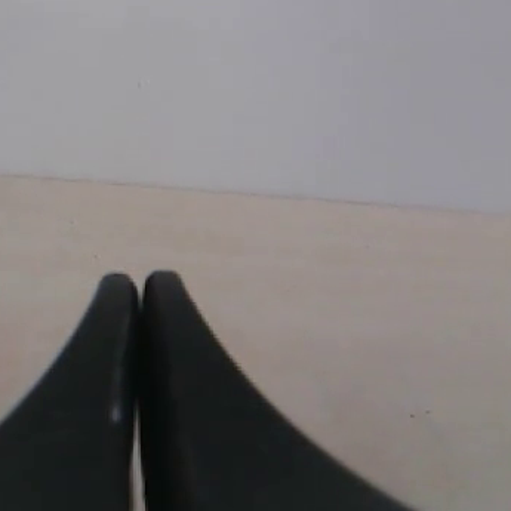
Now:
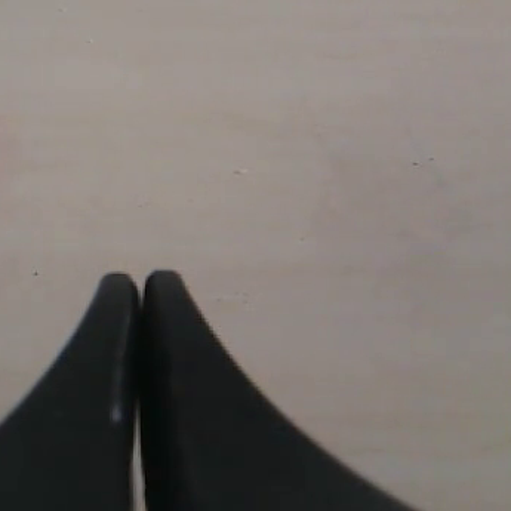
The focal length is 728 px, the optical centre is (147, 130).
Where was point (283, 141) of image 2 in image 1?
[282, 379]
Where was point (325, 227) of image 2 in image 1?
hidden
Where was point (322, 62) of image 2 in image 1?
[320, 296]
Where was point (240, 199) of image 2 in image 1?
hidden
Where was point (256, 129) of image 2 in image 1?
[256, 363]
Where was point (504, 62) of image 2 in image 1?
[496, 311]
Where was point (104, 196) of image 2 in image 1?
hidden
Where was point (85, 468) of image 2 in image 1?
on the gripper
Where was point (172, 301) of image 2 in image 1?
on the gripper
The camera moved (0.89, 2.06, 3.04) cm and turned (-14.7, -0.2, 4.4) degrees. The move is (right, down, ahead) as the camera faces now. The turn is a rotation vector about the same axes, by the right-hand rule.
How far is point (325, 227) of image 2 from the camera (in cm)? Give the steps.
Same point in image 1: hidden, so can't triangulate
Estimated depth ~ 39.5 cm
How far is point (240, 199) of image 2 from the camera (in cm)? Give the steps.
Same point in image 1: hidden, so can't triangulate
Estimated depth ~ 41.3 cm
